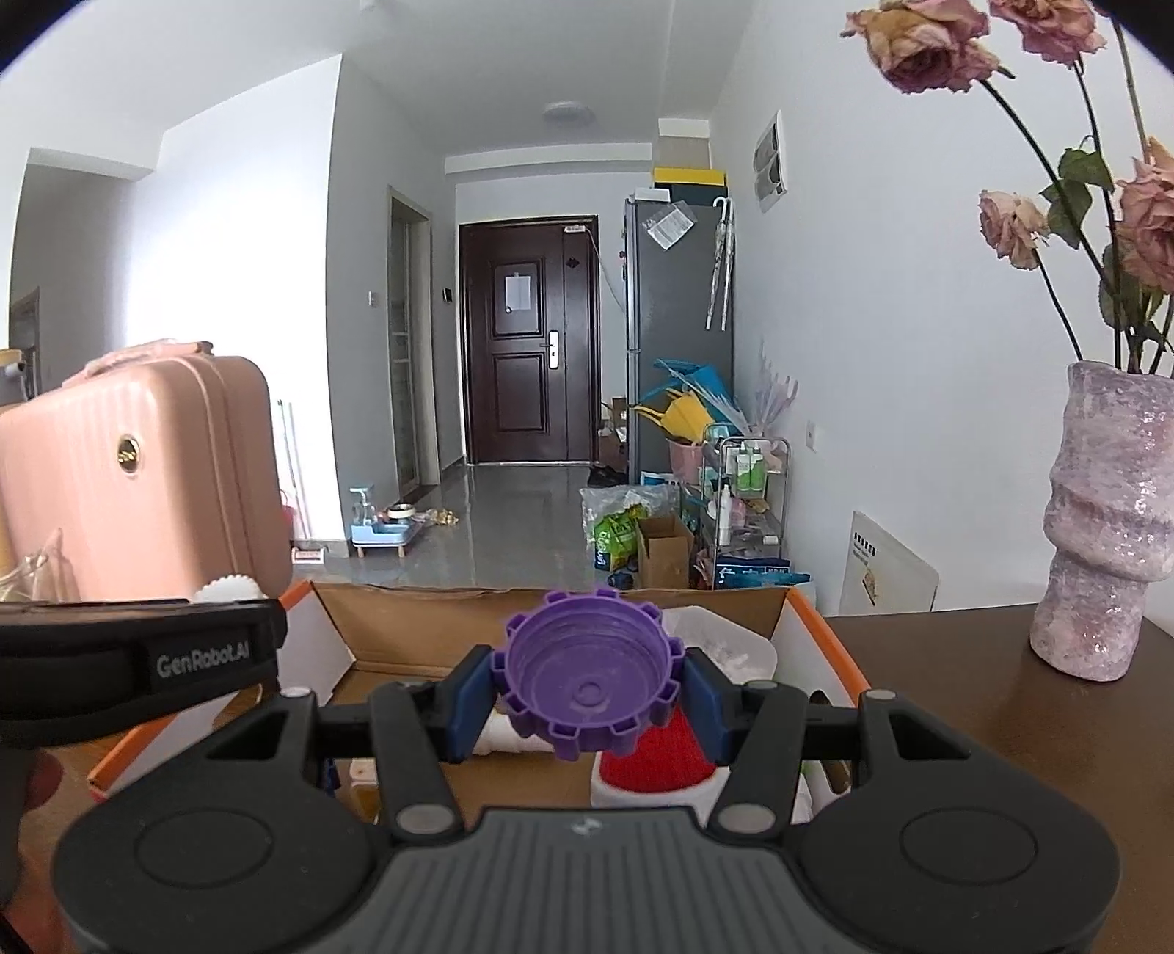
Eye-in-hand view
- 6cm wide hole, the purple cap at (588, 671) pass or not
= yep
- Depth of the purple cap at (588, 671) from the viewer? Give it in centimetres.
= 14.1
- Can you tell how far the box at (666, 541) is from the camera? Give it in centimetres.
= 207.1
